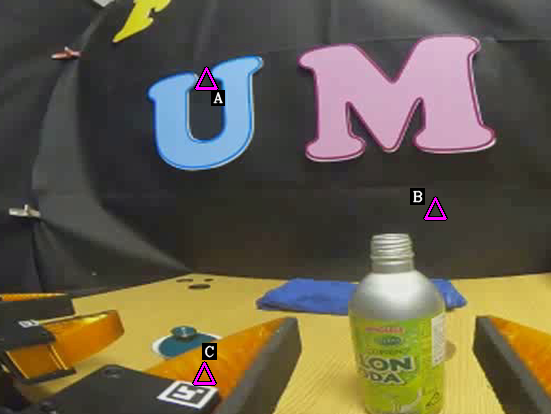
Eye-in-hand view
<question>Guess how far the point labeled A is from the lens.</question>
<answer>745 millimeters.</answer>
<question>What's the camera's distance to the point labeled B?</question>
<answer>605 millimeters.</answer>
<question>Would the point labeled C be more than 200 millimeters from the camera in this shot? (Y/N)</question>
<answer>N.</answer>
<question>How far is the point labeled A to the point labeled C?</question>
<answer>764 millimeters.</answer>
